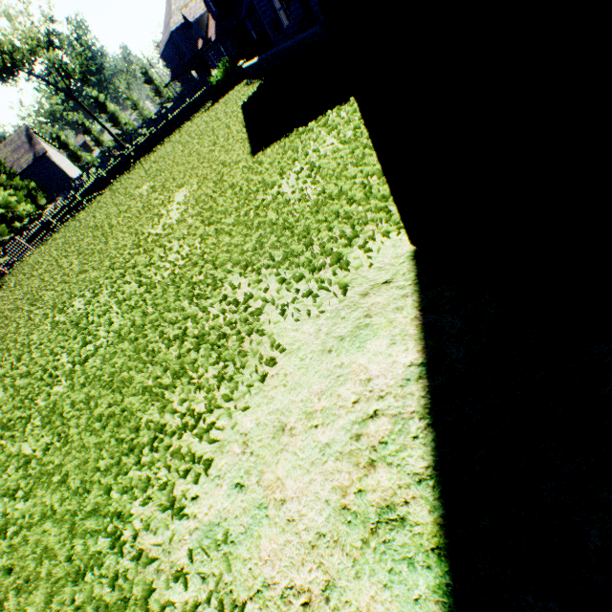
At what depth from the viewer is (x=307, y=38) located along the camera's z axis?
11.6 meters

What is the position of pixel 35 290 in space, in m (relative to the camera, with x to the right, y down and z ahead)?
(-10.76, -0.63, 12.19)

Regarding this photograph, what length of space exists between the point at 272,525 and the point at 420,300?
2023 millimetres

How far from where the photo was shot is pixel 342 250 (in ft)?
11.3

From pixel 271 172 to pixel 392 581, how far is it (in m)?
6.44

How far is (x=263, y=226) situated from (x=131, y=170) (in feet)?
74.7

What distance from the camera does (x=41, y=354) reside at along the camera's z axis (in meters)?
6.55

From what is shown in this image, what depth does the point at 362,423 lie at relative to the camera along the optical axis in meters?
2.16

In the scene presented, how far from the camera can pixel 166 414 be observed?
10.8ft

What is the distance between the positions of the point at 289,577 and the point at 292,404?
3.53 feet

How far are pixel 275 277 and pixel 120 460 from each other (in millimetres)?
2564

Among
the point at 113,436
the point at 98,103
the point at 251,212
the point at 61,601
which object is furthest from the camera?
the point at 98,103

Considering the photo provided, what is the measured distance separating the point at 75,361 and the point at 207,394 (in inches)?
152

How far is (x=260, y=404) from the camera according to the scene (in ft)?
8.97

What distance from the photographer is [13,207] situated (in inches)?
1049

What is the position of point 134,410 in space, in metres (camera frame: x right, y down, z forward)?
(-1.98, 1.21, 3.53)

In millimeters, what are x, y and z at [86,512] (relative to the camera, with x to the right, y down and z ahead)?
(-2079, 1952, 2898)

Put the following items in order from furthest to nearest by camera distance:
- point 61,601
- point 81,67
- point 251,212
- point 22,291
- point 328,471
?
point 81,67
point 22,291
point 251,212
point 61,601
point 328,471

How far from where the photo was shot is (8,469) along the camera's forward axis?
431 cm

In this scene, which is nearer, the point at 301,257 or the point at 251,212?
the point at 301,257

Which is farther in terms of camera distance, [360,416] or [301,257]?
[301,257]

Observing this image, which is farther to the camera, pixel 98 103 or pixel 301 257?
pixel 98 103
